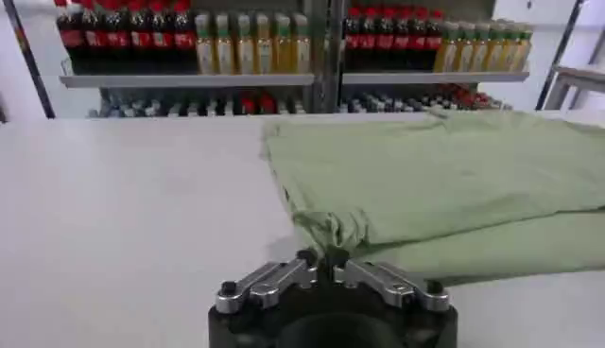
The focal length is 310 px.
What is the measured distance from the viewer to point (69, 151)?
394 millimetres

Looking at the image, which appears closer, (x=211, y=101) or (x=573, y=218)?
(x=573, y=218)

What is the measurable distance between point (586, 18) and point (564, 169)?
2.45 metres

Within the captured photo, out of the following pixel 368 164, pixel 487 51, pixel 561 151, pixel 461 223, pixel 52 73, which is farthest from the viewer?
pixel 52 73

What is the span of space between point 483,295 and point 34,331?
11.41 inches

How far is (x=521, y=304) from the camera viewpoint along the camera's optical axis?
0.21 metres

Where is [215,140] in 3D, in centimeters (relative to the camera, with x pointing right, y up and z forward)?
(-12.5, 5.3, 44.3)

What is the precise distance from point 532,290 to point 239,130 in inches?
15.67

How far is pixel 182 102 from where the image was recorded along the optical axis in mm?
1331

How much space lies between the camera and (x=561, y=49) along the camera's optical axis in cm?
126.0

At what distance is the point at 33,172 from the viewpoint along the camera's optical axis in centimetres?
34.5

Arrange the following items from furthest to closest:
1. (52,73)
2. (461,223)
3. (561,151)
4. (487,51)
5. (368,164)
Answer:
(52,73), (487,51), (561,151), (368,164), (461,223)

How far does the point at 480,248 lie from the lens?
0.26 metres

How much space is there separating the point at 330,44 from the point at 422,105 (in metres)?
0.56

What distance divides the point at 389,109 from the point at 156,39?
0.95 metres

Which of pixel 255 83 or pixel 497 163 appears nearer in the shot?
pixel 497 163

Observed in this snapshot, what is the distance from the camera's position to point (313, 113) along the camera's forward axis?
4.139ft

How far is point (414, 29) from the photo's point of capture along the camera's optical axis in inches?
48.47

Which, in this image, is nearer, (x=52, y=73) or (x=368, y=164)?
(x=368, y=164)

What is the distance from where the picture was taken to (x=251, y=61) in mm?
1164

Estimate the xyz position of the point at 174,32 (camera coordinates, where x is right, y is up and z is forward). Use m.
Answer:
(-0.448, 0.505, 1.077)

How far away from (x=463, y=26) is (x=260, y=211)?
1.35 m

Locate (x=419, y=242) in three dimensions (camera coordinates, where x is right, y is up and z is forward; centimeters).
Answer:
(9.9, -5.5, 26.6)
